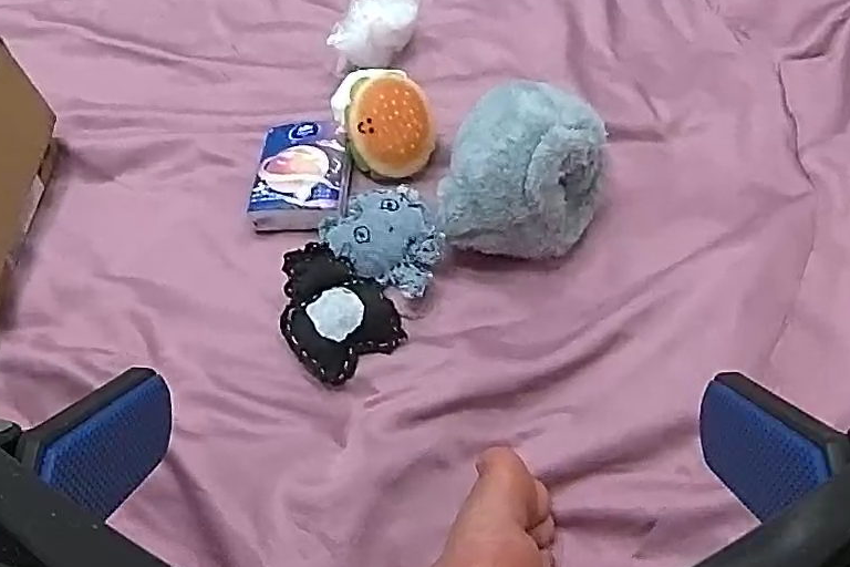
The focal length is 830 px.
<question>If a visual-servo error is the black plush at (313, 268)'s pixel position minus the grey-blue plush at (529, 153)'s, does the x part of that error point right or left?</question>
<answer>Left</answer>
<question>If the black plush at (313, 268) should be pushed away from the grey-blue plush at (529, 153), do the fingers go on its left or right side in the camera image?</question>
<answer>Right</answer>
